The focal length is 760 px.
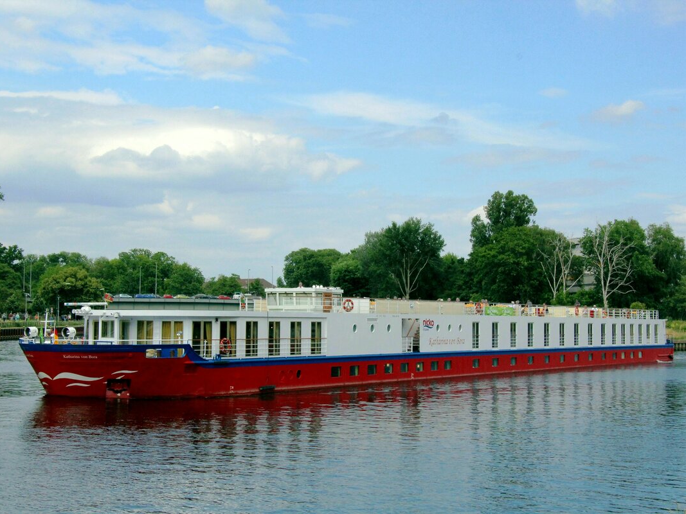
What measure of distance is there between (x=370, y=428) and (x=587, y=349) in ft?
129

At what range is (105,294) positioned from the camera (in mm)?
38242

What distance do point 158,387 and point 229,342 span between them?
4.39m

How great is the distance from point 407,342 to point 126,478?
96.4ft

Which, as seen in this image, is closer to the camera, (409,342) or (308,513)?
(308,513)

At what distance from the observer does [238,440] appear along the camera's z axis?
1143 inches

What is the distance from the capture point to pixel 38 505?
2096 centimetres

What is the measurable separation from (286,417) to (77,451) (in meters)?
9.93

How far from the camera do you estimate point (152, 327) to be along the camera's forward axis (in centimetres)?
3740

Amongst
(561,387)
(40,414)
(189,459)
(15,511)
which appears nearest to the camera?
(15,511)

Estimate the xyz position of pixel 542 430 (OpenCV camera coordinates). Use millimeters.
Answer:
(8692, 7562, 33280)

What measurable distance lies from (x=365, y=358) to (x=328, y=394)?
505 centimetres

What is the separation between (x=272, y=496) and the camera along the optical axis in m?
22.2

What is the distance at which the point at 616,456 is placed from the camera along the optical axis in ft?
92.4

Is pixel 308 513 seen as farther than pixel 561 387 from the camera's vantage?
No

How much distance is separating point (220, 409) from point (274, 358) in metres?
6.16

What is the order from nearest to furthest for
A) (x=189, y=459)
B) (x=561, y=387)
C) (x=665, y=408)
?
(x=189, y=459) → (x=665, y=408) → (x=561, y=387)

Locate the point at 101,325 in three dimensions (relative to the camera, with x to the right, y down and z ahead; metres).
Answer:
(-12.08, 3.44, 37.93)

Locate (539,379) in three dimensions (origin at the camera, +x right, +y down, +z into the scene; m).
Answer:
(13.94, 8.71, 54.23)

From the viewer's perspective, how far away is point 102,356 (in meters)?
35.2

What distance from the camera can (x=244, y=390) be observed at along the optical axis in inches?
1543

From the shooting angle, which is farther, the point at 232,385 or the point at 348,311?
the point at 348,311

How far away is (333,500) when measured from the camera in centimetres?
2206
